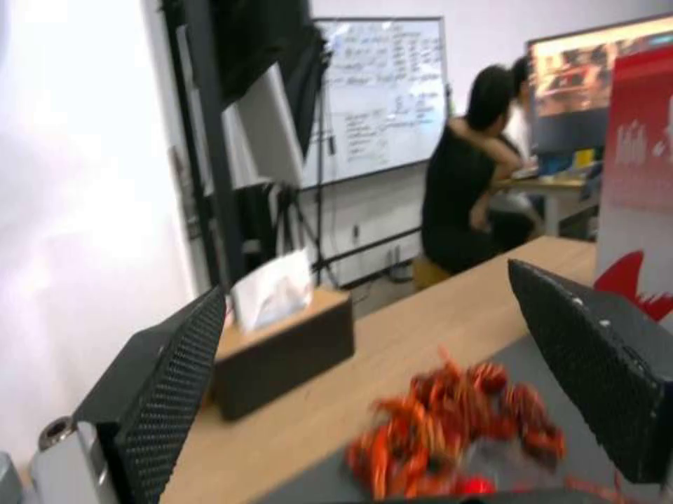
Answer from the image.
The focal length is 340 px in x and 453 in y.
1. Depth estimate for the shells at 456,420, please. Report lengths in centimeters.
37 centimeters.
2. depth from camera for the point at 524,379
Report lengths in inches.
17 inches.
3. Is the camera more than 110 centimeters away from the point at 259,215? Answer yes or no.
Yes.
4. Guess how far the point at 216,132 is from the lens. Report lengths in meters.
0.64 meters.
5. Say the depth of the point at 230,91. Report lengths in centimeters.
94 centimeters.
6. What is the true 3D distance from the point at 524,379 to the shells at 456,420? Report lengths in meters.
0.13 meters.
